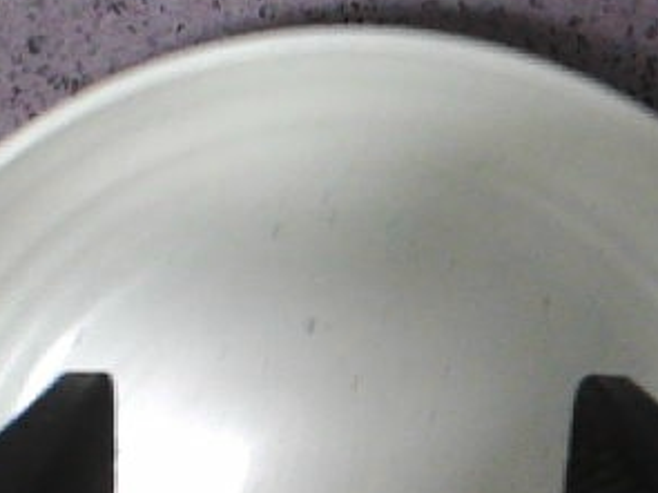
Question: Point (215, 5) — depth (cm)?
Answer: 20.8

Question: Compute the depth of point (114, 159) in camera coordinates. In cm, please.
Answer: 19.4

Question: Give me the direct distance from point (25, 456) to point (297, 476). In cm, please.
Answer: 11.5

